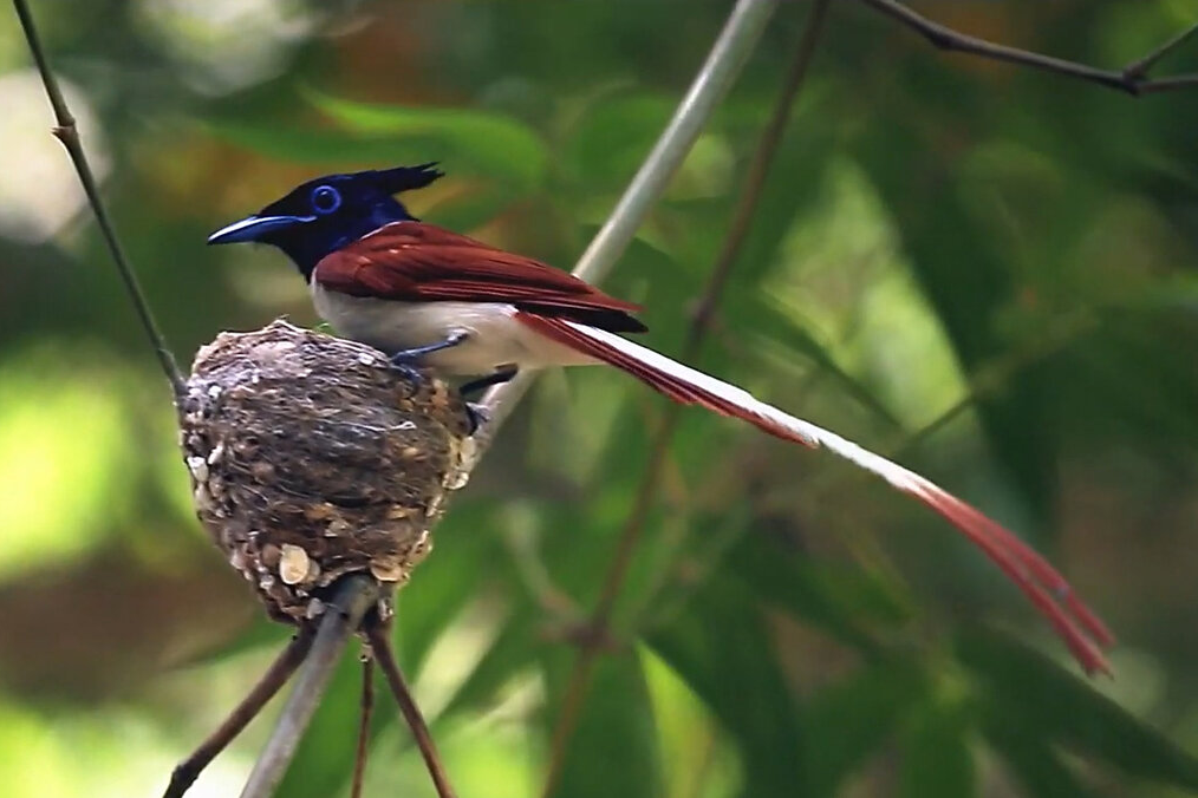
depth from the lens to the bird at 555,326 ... 752 mm.
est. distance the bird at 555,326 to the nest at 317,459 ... 106 mm.
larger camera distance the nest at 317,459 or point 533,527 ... Point 533,527.
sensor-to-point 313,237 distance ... 854 mm.
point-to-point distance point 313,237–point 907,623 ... 295 mm.
